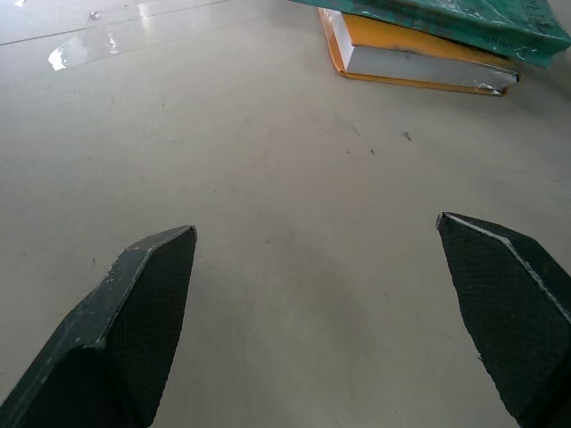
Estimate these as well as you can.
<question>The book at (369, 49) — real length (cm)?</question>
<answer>16 cm</answer>
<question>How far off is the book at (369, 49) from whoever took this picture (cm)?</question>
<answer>26 cm</answer>
